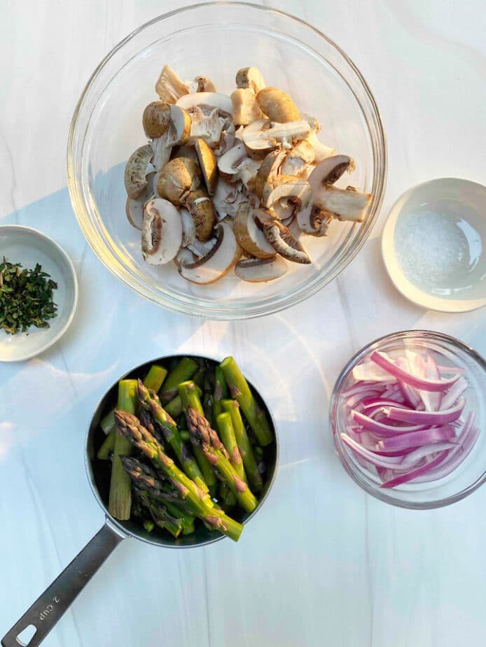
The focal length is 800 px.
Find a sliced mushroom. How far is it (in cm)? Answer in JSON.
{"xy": [272, 136], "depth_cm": 46.5}
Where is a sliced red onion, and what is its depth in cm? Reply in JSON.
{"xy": [409, 375], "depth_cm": 51.5}
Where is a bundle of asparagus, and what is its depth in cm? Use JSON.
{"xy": [186, 448], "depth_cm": 50.7}
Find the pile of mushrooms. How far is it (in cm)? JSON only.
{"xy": [234, 180], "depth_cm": 48.6}
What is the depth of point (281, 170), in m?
0.472
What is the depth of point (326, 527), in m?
0.542
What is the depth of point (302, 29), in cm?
51.8
